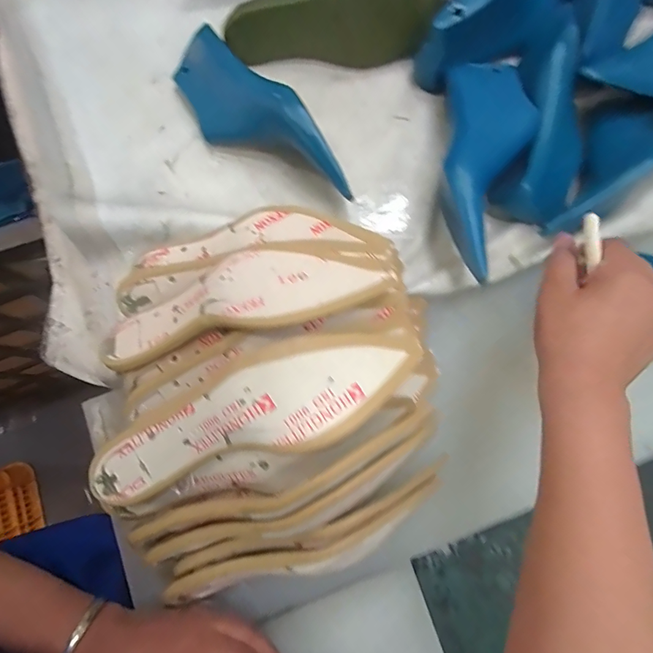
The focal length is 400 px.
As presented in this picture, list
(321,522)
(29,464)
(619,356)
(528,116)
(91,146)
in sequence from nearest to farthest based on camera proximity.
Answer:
(619,356), (321,522), (528,116), (91,146), (29,464)

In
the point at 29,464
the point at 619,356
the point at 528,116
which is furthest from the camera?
the point at 29,464

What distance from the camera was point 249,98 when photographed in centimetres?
40.8

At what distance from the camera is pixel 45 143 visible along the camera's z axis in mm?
447

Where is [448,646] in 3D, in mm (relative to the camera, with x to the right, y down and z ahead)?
(122, 321, 396)

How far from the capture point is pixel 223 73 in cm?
41.5

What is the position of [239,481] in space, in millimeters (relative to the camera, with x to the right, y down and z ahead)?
(-64, 115, 292)

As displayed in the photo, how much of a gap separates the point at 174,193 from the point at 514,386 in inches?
16.46

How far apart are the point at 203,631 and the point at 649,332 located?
39.1 cm

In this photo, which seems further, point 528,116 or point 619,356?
point 528,116

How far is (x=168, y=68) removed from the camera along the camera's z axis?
1.520 feet

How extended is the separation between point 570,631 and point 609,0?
574 millimetres

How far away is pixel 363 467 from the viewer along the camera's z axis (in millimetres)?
312

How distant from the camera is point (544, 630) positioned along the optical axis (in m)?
0.207

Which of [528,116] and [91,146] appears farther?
[91,146]

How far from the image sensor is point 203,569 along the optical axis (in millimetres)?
322

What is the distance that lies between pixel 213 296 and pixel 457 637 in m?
0.410

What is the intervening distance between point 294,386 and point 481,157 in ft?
0.903

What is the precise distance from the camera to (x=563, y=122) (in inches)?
16.39

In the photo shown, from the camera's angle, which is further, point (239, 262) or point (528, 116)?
point (528, 116)

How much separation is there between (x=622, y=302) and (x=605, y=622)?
18.0 cm

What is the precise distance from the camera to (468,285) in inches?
15.73

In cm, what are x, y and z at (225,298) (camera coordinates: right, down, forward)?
(-7.5, -2.1, 29.4)
